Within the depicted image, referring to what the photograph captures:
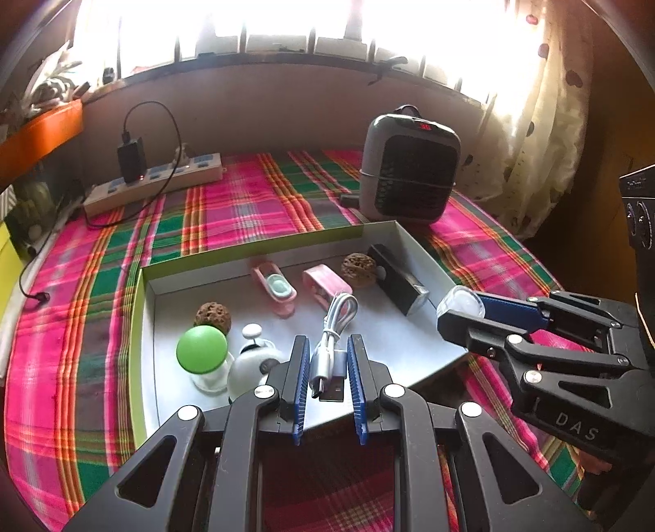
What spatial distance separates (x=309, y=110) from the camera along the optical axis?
0.447 m

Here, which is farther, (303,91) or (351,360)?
(303,91)

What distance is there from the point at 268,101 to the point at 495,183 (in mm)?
666

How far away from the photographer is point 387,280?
212 mm

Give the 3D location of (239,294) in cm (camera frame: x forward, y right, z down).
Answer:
(20.0, -7.3, 1.3)

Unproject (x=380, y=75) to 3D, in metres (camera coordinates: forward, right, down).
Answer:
(0.421, 0.118, -0.453)

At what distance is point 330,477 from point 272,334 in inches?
4.27

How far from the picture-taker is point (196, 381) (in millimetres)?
141

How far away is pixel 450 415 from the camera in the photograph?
6.7 cm

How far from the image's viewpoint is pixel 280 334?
7.08 inches

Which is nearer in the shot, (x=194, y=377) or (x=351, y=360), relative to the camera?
(x=351, y=360)

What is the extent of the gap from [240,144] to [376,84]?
0.329 metres

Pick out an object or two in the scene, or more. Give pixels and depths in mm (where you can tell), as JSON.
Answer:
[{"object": "shallow box", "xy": [393, 229], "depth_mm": 247}, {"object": "coiled white usb cable", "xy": [334, 336]}]

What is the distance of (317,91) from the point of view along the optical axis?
1.377 ft

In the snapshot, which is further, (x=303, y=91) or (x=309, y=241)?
(x=303, y=91)

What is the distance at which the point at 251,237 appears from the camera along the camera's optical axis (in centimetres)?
25.5

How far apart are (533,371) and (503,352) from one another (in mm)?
24

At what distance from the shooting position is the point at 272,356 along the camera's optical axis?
5.49 inches
